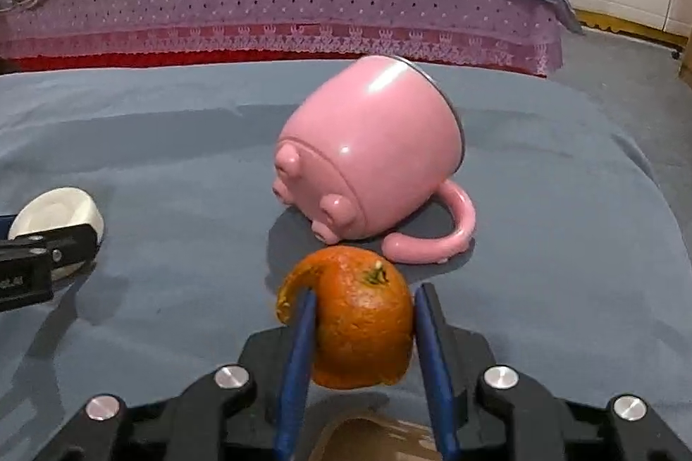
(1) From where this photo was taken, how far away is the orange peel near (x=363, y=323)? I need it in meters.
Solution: 0.110
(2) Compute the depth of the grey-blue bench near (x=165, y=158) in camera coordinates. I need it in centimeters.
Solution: 25.9
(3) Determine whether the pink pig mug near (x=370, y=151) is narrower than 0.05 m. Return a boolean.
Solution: false
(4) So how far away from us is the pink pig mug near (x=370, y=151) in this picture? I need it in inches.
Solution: 7.1
